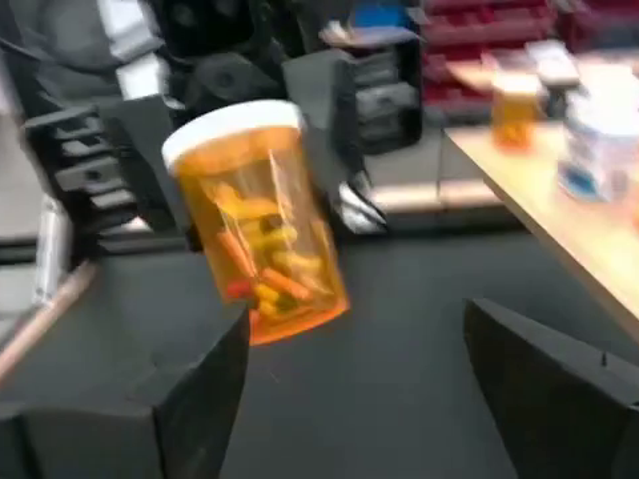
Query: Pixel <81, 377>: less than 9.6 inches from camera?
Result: no
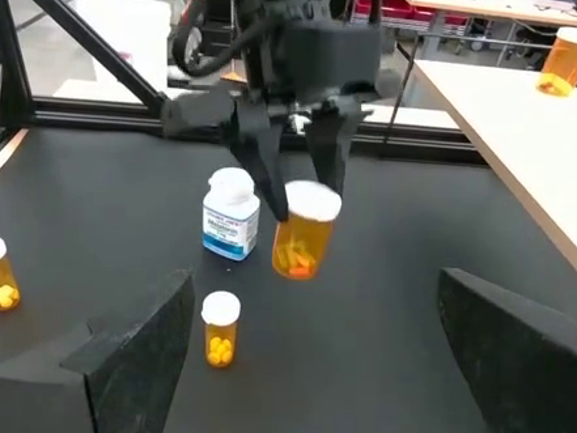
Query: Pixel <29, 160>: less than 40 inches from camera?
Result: yes
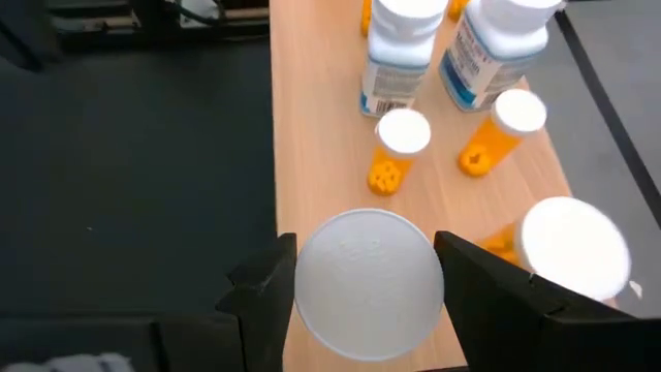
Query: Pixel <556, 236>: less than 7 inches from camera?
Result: yes
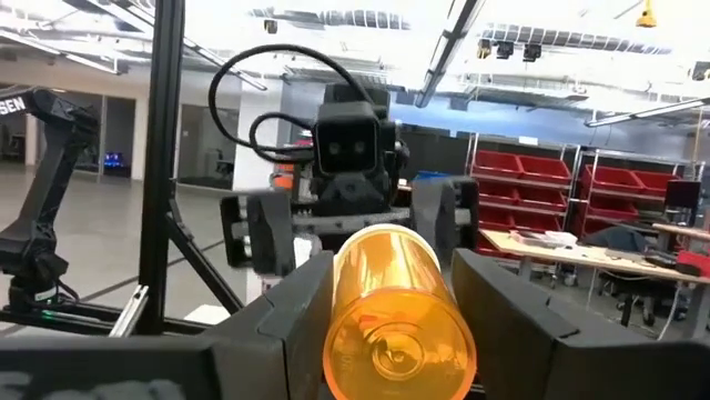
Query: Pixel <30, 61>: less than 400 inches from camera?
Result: yes
